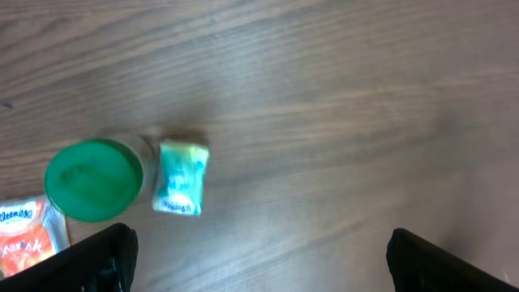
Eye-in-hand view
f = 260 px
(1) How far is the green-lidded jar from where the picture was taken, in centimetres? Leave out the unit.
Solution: 20.3
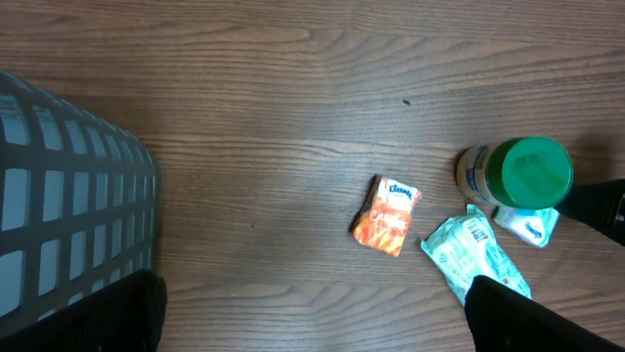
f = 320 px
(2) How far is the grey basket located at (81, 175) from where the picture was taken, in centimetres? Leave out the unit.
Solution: 19.2
